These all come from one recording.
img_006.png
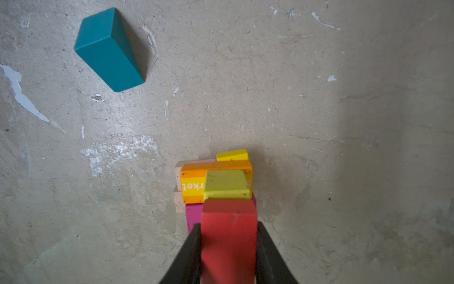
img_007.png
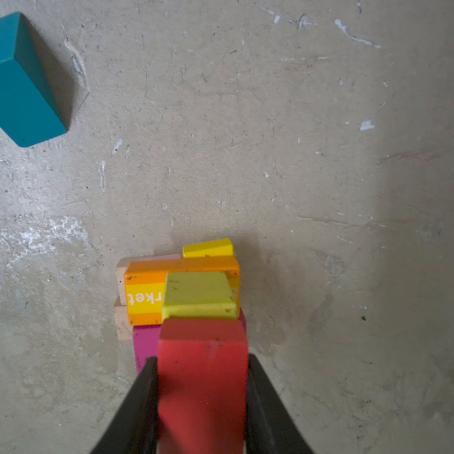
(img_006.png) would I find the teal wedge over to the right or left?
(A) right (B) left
B
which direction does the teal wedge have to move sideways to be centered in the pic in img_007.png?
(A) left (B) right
B
